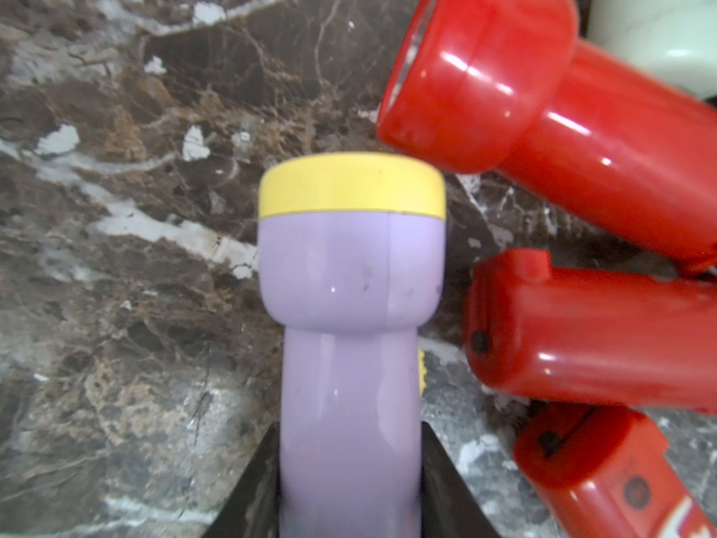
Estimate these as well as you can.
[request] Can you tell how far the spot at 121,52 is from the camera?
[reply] The depth is 0.089m.
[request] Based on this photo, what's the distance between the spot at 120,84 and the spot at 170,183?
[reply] About 0.031m.
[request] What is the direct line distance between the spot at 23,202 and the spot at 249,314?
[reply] approx 0.073m
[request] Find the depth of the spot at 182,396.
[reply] I'd say 0.093m.
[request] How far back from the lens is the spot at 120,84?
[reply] Its depth is about 0.089m.
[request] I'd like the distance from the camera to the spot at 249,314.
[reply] Looks like 0.096m.
